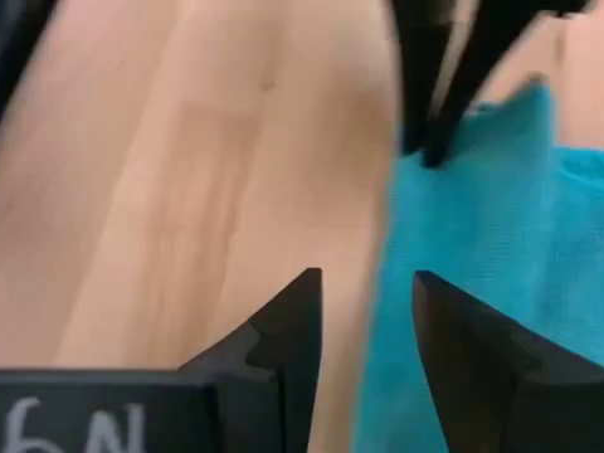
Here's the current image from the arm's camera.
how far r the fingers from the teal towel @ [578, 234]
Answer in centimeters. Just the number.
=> 11.2
